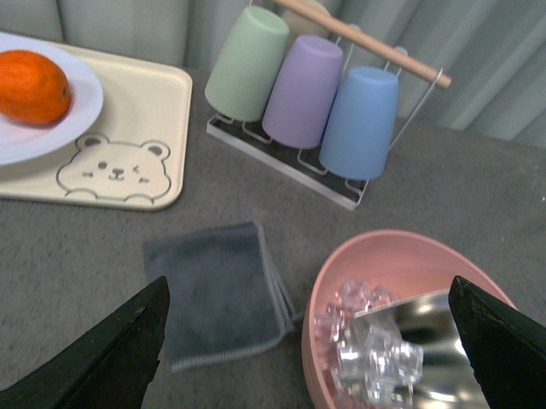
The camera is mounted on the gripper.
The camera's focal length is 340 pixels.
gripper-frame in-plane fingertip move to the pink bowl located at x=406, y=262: right: 12 centimetres / down: 14 centimetres
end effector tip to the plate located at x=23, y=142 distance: 37 centimetres
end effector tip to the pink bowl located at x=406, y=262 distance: 26 centimetres
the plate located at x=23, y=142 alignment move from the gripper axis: left: 27 centimetres / down: 5 centimetres
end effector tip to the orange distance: 37 centimetres
